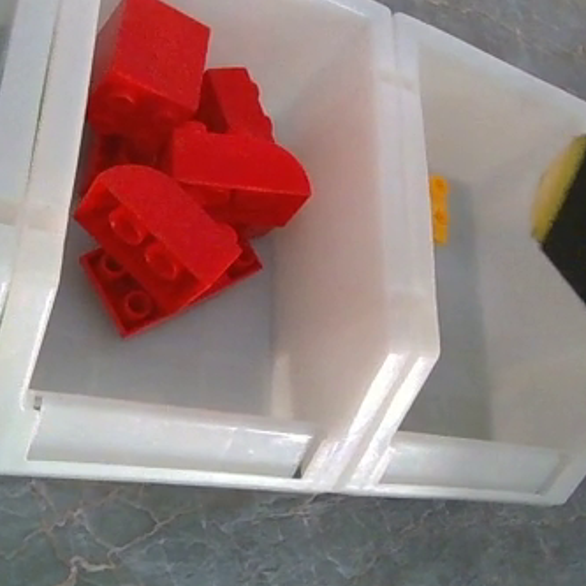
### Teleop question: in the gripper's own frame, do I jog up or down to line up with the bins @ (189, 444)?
down

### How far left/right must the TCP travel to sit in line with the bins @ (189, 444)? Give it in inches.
1.5 inches left

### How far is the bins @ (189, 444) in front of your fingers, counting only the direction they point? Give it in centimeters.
about 10.0 centimeters

